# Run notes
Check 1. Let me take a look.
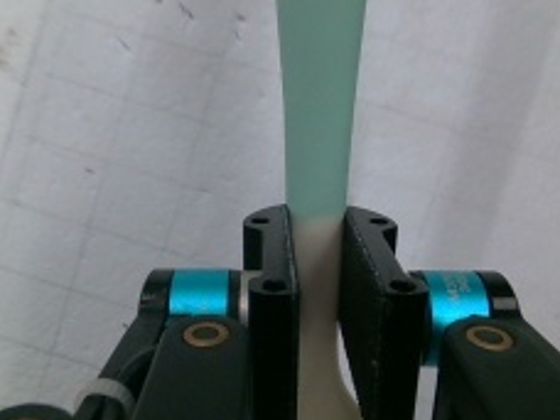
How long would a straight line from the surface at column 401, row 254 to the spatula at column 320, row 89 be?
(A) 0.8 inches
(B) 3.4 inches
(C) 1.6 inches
B
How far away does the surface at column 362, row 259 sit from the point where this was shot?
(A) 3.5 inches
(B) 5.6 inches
A
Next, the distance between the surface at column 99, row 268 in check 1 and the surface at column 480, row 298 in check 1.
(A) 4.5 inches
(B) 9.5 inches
A
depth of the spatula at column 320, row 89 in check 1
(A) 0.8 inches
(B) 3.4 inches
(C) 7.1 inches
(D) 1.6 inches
B
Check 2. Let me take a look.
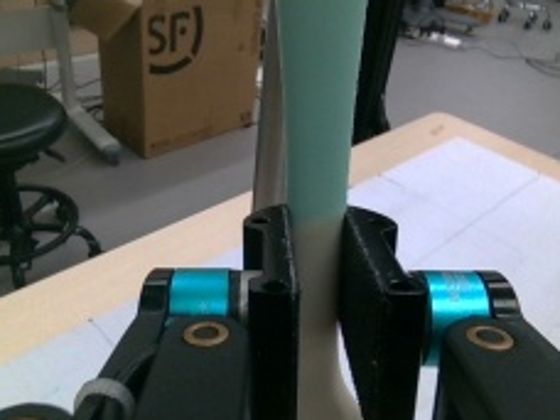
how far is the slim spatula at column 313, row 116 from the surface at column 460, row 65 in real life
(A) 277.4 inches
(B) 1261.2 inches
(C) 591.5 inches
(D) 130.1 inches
D
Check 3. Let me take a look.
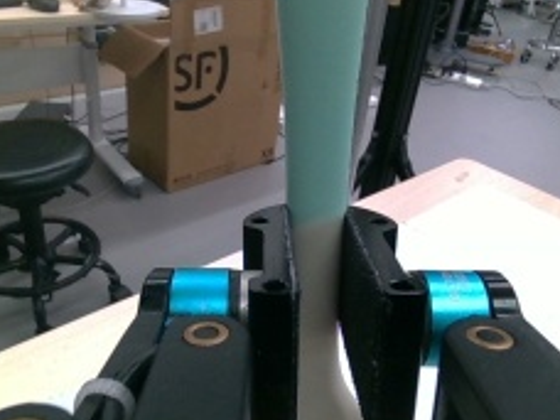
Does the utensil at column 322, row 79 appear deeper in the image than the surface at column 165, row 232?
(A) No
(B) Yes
A
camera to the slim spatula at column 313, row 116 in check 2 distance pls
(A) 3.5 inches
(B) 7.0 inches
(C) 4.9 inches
A
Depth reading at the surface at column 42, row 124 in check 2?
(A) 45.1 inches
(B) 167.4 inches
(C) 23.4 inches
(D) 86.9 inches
A
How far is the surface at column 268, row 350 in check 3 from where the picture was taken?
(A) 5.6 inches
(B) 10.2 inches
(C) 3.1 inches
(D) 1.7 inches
C
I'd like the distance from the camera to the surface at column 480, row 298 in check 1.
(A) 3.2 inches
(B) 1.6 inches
A
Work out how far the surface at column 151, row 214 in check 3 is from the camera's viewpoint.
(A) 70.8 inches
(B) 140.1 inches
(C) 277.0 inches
A
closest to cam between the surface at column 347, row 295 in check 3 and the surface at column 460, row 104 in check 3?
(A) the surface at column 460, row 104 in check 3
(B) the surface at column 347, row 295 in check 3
B
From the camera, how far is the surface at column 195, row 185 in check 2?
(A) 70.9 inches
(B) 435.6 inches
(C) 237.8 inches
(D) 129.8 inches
A
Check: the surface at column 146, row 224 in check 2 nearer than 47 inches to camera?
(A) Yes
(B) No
B
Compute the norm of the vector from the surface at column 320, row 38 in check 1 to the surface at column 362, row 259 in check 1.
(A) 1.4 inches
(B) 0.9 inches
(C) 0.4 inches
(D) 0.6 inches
A
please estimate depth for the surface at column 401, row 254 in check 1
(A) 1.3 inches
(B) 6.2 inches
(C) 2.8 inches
B
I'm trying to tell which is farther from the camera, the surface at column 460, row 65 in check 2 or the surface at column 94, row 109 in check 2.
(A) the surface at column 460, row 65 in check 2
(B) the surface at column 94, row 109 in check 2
A
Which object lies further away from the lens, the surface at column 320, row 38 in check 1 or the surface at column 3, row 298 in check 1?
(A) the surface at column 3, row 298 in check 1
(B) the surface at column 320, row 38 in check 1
A
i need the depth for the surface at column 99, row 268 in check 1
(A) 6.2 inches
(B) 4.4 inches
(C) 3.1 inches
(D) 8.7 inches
A
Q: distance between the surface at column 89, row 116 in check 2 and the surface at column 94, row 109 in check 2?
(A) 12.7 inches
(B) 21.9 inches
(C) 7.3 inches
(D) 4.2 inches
C
